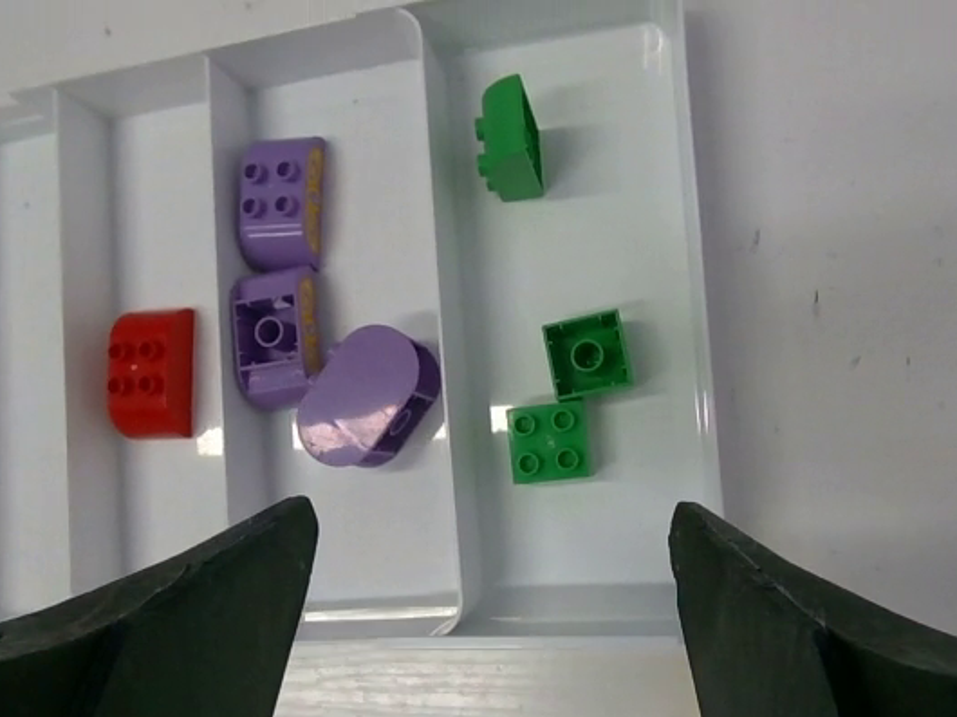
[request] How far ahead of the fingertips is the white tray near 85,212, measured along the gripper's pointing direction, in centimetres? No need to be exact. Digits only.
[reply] 22
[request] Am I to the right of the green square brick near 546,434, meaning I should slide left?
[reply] Nope
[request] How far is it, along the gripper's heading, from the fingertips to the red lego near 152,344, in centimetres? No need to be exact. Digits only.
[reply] 15
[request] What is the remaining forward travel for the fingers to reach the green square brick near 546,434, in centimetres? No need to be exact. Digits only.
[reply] 10
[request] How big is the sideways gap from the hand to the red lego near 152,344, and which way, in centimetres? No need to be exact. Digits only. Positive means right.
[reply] -16
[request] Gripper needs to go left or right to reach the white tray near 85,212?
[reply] left
